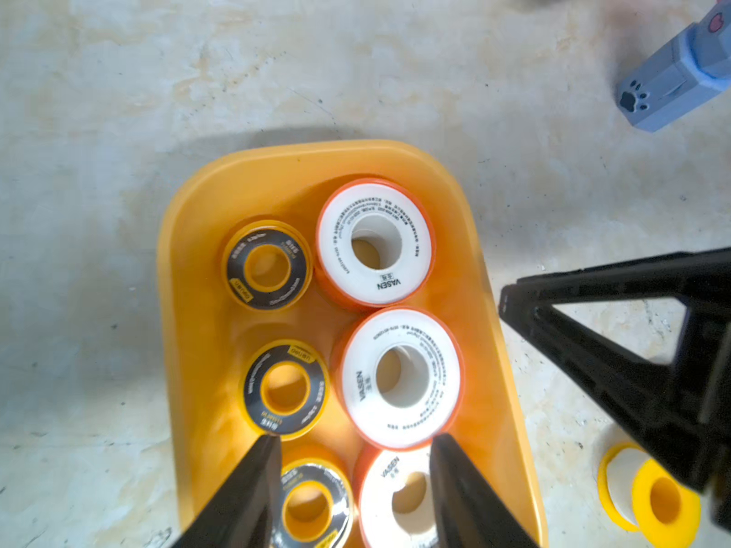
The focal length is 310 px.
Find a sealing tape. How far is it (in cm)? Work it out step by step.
Pixel: (373, 225)
Opposite edges: (372, 178), (376, 307)
Apparent size = sqrt((376 - 372)^2 + (307 - 178)^2) = 129 px
True size ≈ 7.1 cm
Depth = focal length * true size / apparent size = 310 * 7.1 / 129 = 17.1 cm
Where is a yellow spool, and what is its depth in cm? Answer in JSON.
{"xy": [665, 505], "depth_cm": 21.3}
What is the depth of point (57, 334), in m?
0.18
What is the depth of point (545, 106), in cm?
28.4
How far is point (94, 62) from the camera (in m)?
0.22
